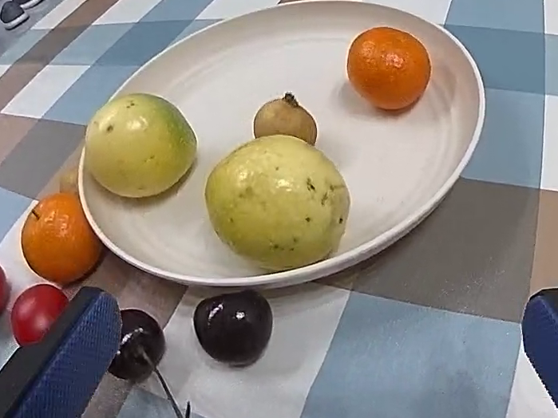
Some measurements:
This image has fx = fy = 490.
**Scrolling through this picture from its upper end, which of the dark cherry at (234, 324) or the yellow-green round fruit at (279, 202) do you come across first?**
The yellow-green round fruit

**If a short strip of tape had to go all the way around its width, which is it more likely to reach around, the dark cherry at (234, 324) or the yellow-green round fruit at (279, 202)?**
The dark cherry

